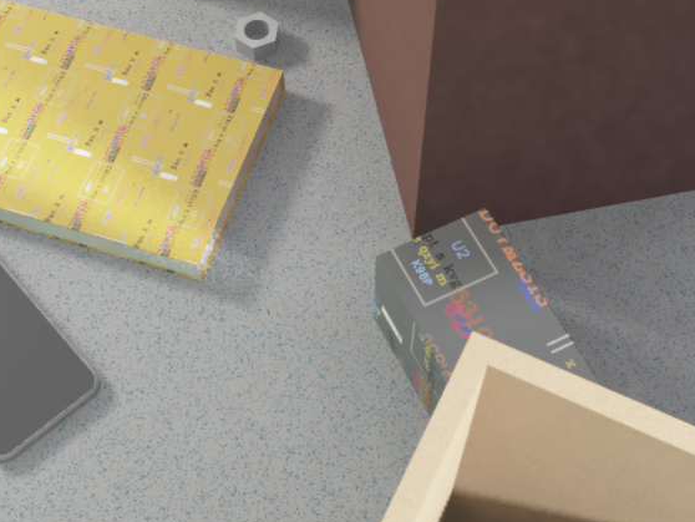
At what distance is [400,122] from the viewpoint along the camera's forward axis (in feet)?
1.914

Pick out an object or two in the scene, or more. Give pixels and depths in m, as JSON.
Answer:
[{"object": "book", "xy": [84, 135], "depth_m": 0.628}, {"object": "nut", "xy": [255, 28], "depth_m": 0.684}]

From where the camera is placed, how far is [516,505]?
0.441m

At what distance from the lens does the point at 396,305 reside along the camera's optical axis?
0.532m

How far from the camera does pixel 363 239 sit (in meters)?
0.617

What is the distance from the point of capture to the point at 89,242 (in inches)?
24.03

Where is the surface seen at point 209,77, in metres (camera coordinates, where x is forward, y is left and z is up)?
(0.648, 0.083, 0.111)

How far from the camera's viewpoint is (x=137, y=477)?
0.550m

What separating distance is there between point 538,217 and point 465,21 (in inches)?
7.55

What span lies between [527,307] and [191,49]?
0.277 metres

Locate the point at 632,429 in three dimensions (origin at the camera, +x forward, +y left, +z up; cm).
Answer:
(33.3, -8.8, -5.2)

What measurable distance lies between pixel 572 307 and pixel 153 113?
267 mm

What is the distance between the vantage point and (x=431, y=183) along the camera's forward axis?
565 millimetres

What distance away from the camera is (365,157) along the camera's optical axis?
64.4cm
